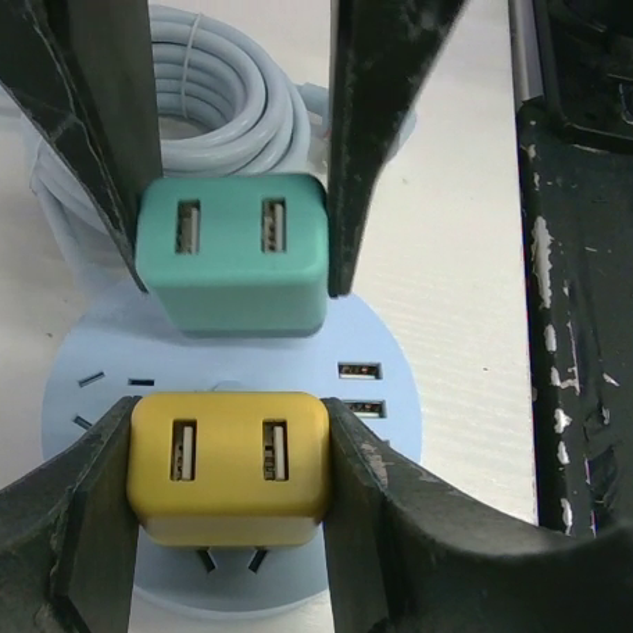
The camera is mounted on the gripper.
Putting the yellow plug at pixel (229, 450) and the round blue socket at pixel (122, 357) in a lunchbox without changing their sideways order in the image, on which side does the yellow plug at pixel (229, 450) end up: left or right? Right.
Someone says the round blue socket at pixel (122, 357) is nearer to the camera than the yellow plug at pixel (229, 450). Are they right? No.
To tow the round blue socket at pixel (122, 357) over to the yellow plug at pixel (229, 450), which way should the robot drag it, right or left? Right.
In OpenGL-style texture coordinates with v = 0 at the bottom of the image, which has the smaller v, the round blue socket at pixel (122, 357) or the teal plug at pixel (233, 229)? The round blue socket.
